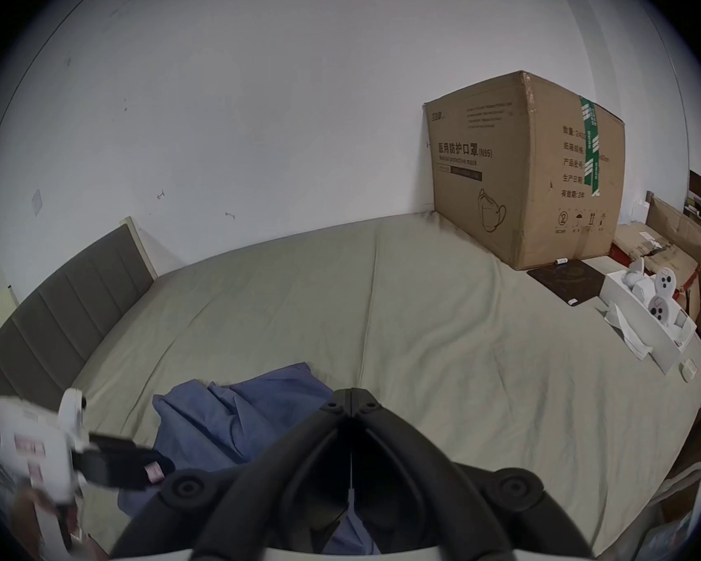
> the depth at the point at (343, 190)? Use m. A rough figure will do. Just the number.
0.96
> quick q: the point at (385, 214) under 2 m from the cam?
Yep.
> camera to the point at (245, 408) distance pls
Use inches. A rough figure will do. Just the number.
11
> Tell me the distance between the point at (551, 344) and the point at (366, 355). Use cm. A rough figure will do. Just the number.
33
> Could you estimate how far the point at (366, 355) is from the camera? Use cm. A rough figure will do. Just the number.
37
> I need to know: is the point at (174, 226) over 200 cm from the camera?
Nope.
